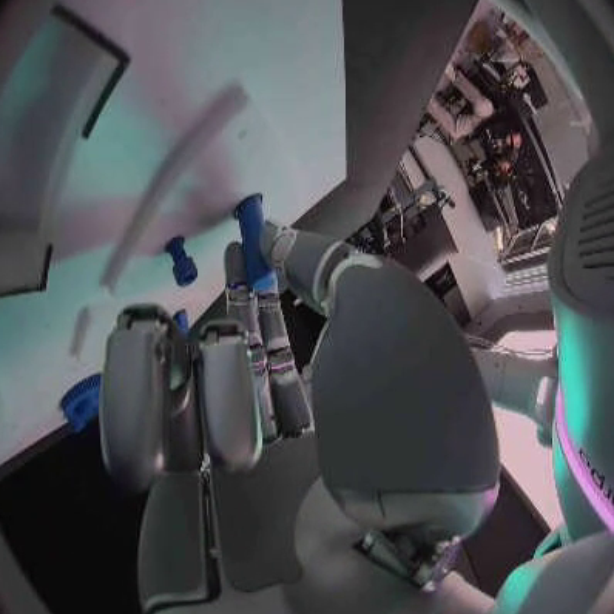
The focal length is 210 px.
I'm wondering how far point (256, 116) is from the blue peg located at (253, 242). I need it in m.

~0.056 metres

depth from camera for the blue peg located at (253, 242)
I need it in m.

~0.118 metres

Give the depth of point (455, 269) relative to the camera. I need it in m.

~2.527 metres

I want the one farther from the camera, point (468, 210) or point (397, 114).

point (468, 210)

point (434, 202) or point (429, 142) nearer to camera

point (434, 202)

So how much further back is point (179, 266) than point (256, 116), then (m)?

~0.020 metres

